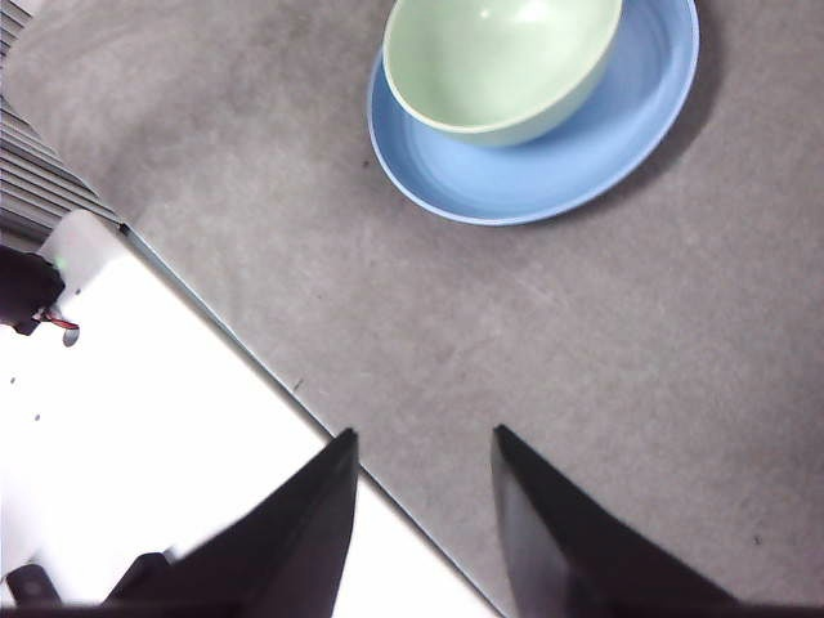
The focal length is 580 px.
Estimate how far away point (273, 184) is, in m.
0.436
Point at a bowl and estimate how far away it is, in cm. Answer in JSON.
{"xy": [491, 71], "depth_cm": 38.6}
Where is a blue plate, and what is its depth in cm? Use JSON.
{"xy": [524, 183], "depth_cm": 35.5}
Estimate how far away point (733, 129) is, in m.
0.314
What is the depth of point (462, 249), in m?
0.362
